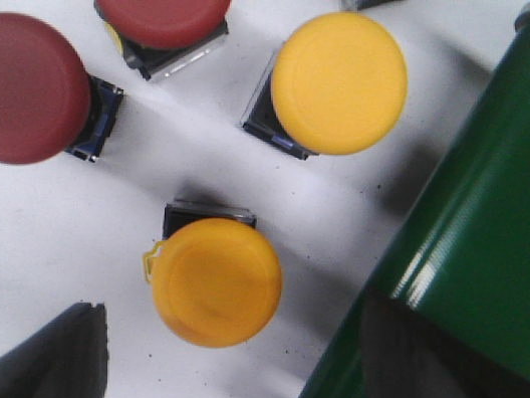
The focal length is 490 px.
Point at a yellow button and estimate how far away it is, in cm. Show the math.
Pixel: (338, 79)
Edge pixels: (271, 83), (406, 83)
Size in pixels = 406 - 271 = 135 px
Real size ≈ 3.8 cm
Distance = focal length × real size / size in pixels = 490 × 3.8 / 135 = 13.8 cm
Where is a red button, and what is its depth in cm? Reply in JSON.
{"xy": [13, 87], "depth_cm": 12.6}
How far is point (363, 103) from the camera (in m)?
0.137
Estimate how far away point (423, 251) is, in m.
0.153
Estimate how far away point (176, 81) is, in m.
0.203
